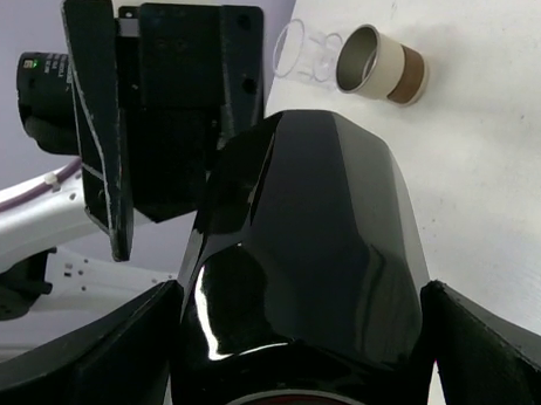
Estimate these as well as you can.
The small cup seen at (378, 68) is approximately 64 mm in width.
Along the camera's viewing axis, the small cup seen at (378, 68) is 489 mm out.
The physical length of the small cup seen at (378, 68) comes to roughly 104 mm.
